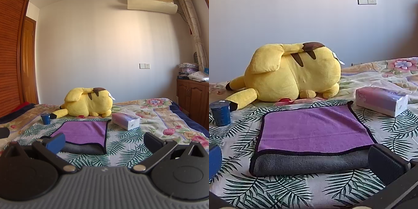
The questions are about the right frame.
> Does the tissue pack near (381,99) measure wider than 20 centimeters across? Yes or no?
no
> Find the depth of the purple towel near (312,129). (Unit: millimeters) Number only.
607
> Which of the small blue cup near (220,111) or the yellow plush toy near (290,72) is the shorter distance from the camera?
small blue cup
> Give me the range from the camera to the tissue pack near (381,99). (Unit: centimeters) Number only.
65.9
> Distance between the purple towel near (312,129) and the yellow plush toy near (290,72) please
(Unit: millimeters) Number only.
335
